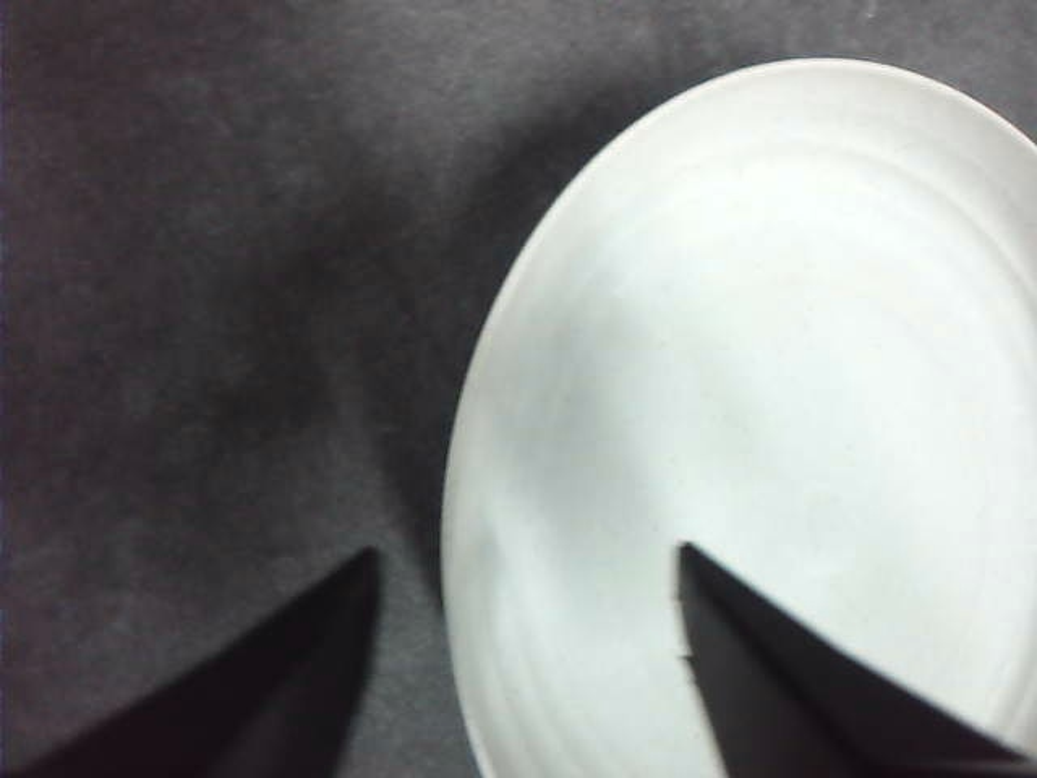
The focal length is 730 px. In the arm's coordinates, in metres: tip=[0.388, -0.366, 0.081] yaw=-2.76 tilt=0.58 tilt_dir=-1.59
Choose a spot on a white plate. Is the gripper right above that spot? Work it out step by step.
White plate: at (762, 407)
Going straight down, the gripper lands at: (498, 556)
Error right in the picture: about 0.072 m
Error up in the picture: about 0.035 m
Picture right, in the arm's axes = (cos(yaw), sin(yaw)) = (cos(-2.76), sin(-2.76)) = (-0.928, -0.372)
Picture up, in the arm's axes = (-sin(yaw), cos(yaw)) = (0.372, -0.928)
Move = error right * picture right + error up * picture up = 0.072 * (-0.928, -0.372) + 0.035 * (0.372, -0.928) = (-0.054, -0.059) m
New position = tip + move = (0.388, -0.366) + (-0.054, -0.059) = (0.334, -0.425) m
Length of the move = sqrt((-0.054)^2 + (-0.059)^2) = 0.080 m
Lined up (within 0.02 m)? 0.080 >= 0.02, so no
